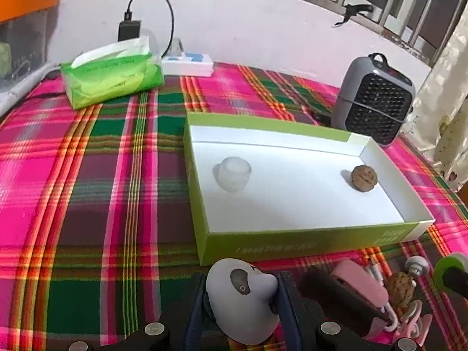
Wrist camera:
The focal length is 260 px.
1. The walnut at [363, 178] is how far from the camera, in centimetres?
26.0 centimetres
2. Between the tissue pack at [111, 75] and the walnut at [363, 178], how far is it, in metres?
0.338 metres
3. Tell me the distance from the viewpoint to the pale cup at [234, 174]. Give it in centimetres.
20.9 centimetres
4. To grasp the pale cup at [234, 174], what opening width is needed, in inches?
1.2 inches
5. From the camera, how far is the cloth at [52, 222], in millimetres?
159 millimetres
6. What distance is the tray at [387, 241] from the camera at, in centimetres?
21.6 centimetres
